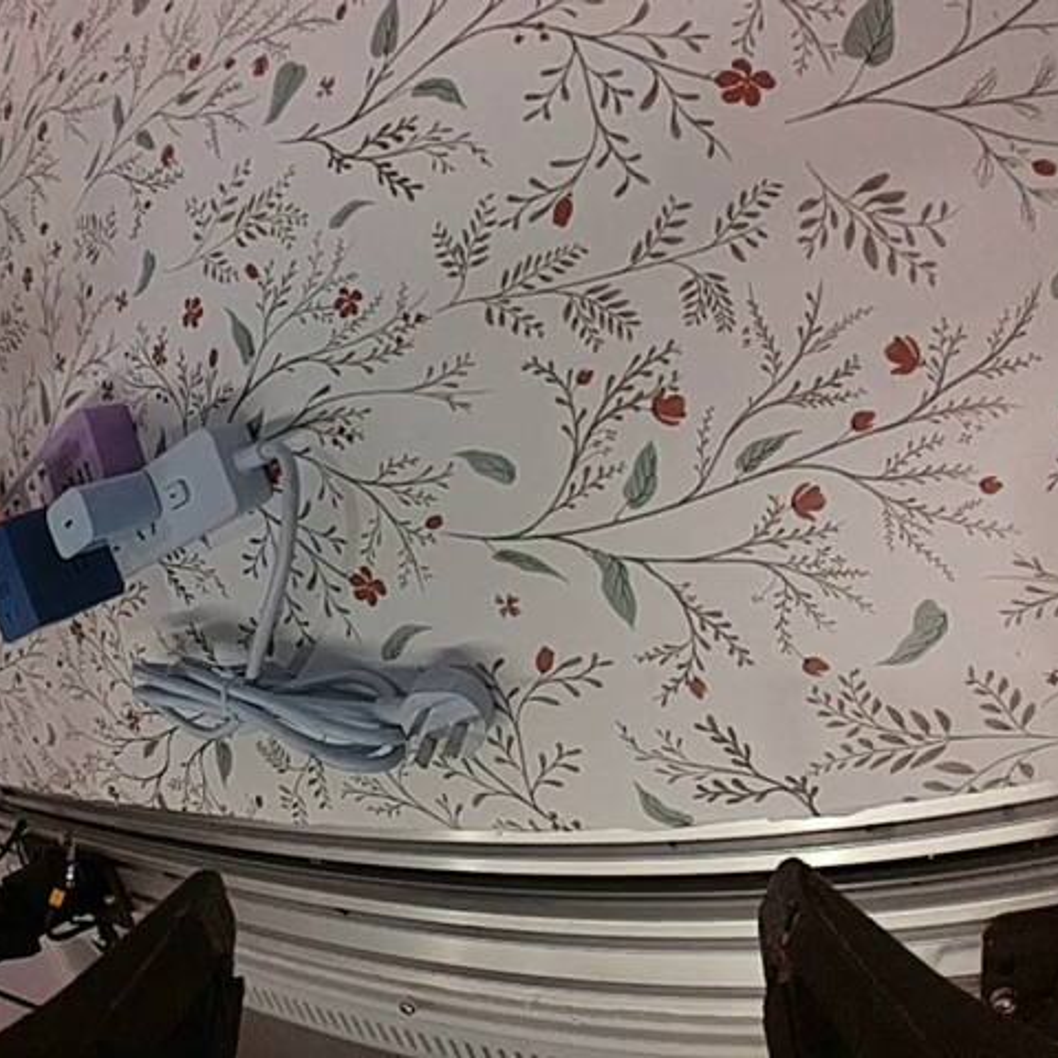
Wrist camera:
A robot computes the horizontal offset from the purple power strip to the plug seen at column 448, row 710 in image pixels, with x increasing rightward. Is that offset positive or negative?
positive
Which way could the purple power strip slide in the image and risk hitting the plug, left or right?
right
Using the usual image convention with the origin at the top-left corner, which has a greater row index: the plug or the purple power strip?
the plug
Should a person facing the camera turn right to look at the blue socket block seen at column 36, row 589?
yes
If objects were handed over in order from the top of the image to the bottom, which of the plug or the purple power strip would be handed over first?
the purple power strip
